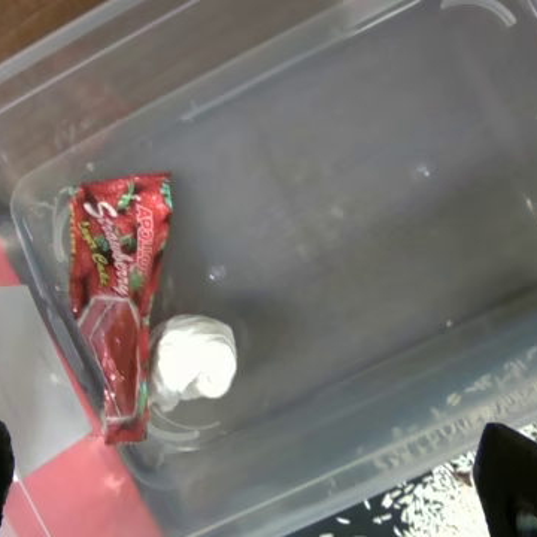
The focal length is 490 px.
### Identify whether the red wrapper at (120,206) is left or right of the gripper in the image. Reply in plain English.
Relative to my fingers, the red wrapper at (120,206) is on my left.

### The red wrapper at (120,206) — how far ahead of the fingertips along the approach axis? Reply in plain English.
Depth-wise, along the approach, the red wrapper at (120,206) lies in front of the fingers by 17.5 cm.

